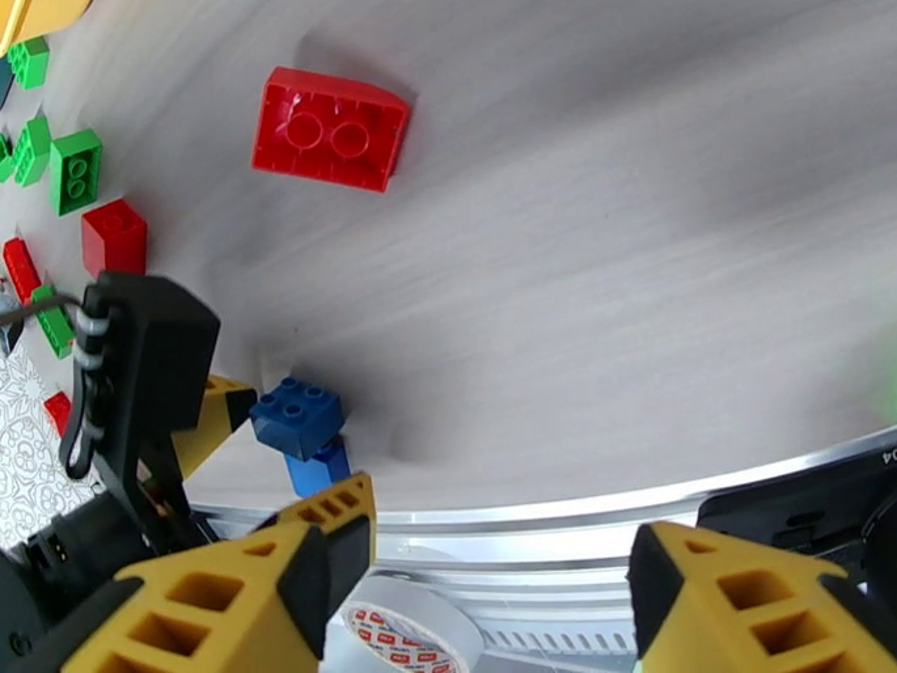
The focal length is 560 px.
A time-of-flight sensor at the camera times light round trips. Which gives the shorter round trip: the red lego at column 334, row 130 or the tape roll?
the red lego
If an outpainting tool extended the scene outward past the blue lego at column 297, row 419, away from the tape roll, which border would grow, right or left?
left
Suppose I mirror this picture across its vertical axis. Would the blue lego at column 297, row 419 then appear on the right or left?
right
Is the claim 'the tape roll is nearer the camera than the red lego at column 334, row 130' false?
yes
